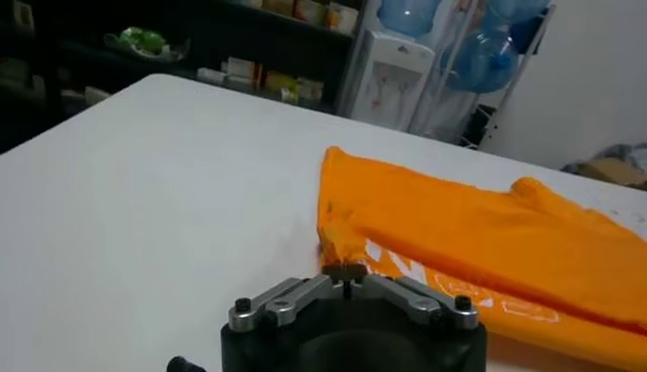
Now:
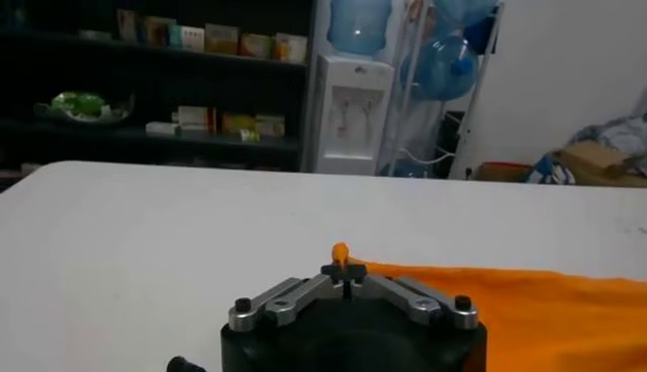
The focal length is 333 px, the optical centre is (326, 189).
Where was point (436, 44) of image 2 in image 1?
[480, 37]
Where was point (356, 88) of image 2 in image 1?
[396, 66]
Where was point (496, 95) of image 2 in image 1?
[531, 97]
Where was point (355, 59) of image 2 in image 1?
[400, 38]
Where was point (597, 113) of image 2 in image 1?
[630, 132]
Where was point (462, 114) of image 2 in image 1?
[493, 110]
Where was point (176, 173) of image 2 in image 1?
[245, 99]
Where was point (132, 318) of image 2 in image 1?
[227, 172]
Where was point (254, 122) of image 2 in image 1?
[295, 84]
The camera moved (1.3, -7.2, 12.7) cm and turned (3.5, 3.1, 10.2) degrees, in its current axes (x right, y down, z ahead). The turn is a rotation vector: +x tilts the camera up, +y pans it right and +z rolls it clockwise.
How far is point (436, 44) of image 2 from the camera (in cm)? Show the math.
In image 1: (480, 37)
Lens distortion: small
Corrected for the turn = (480, 37) rotated by (-3.5, -3.1, -10.2) degrees = (429, 42)
Disparity in x = 429 - 436 = -7 px, too small to triangulate
Depth by eye: about 148.9 cm
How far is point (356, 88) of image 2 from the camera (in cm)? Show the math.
In image 1: (396, 66)
Lens distortion: small
Corrected for the turn = (396, 66) rotated by (-3.5, -3.1, -10.2) degrees = (356, 81)
Disparity in y = 81 - 88 = -7 px, too small to triangulate
Depth by eye: about 143.2 cm
